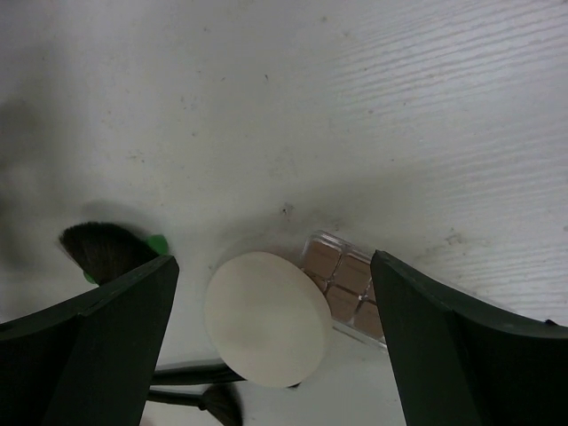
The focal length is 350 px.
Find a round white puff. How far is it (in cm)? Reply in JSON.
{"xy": [266, 319], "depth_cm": 21.7}
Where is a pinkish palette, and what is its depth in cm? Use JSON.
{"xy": [348, 285], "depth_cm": 20.6}
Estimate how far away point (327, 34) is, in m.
0.19
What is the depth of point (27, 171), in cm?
27.7
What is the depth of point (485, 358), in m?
0.07
